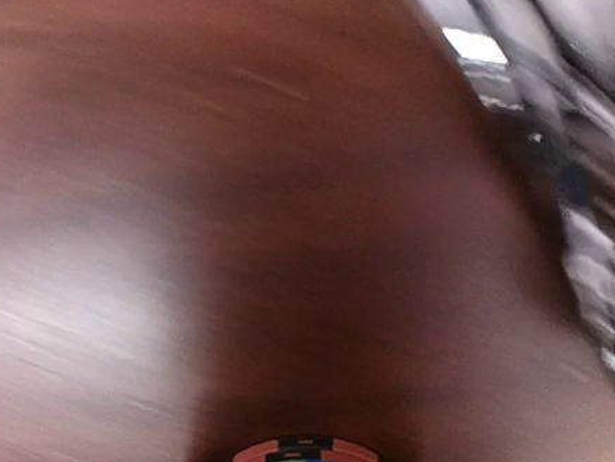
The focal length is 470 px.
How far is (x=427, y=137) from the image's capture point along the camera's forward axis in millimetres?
64

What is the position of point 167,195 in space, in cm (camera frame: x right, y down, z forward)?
(-2.0, -0.5, 6.6)

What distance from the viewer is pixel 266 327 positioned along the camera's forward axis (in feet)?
0.242

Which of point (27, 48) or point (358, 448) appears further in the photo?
point (358, 448)

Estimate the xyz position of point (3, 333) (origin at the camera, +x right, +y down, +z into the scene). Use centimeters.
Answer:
(-5.6, 1.8, 7.3)

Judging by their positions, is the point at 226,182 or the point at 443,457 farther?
the point at 443,457

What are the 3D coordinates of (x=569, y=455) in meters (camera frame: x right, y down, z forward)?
(0.062, 0.052, 0.090)

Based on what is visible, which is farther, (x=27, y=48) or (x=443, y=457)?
(x=443, y=457)

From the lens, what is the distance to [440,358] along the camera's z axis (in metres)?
0.077

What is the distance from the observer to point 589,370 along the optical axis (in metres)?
0.081

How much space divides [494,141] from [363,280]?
2.9cm

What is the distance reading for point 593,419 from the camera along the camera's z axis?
8.6 centimetres

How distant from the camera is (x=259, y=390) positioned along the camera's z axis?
0.078 meters

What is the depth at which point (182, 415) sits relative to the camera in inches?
3.16

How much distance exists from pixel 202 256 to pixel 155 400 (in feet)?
0.101

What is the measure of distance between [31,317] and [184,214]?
0.035 m

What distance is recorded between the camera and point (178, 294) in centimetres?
7.1

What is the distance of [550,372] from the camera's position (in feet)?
0.263

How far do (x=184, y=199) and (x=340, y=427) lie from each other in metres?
0.050

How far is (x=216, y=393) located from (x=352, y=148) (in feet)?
0.156
